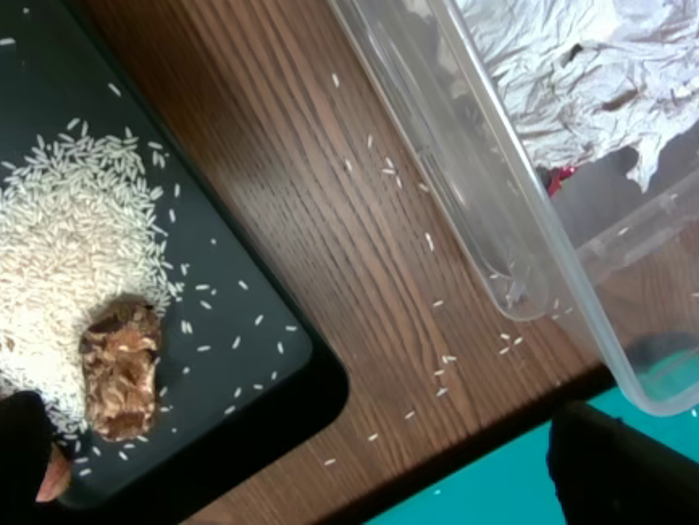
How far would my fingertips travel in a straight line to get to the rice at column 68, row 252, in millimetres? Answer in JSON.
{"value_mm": 186}
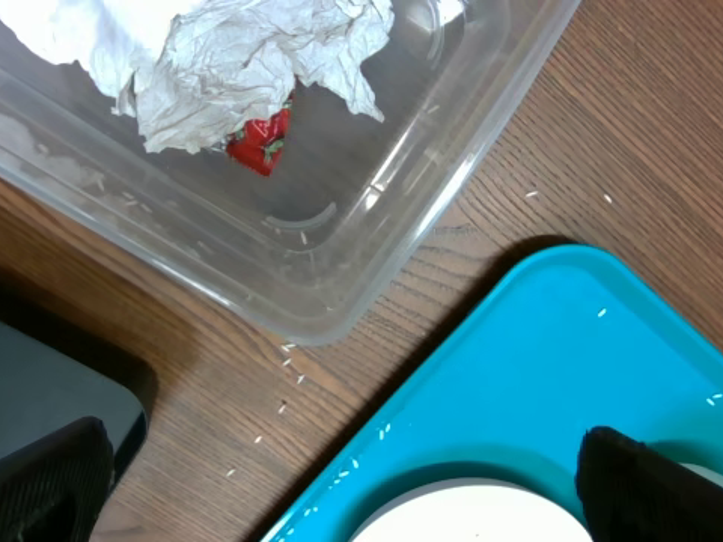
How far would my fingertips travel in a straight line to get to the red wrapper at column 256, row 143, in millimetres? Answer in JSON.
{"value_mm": 182}
